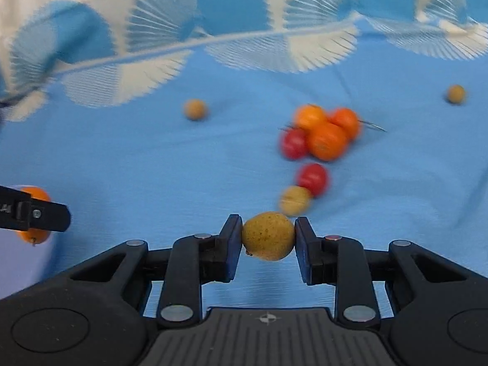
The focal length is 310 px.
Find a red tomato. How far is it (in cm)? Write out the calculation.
Location: (292, 142)
Endpoints: (290, 128), (296, 159)
Span in pixels = √((296 - 290)² + (159 - 128)²) = 32 px
Actual span ≈ 3.3 cm
Distance from the camera = focal length · actual span / span in pixels = 310 · 3.3 / 32 = 32.0 cm
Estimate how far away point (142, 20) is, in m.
0.494
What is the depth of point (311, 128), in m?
0.318
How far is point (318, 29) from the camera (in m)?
0.514
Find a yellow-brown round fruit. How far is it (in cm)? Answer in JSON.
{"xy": [268, 235], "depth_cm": 12.8}
